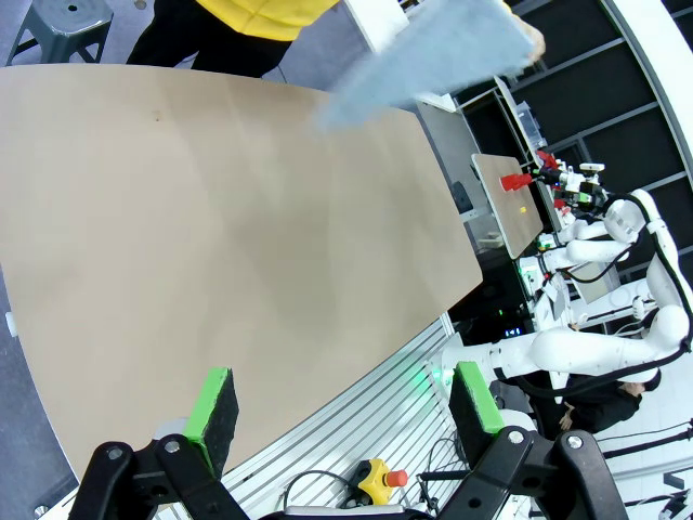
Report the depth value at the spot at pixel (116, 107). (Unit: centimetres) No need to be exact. 46 cm.
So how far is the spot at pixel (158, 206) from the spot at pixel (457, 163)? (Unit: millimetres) 3478 mm.
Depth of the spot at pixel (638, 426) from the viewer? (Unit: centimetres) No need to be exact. 223 cm.
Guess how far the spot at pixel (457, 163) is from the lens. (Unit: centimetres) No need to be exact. 356 cm.
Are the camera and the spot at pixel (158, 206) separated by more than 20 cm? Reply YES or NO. YES.
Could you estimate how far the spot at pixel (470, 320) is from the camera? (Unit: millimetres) 2685 mm.
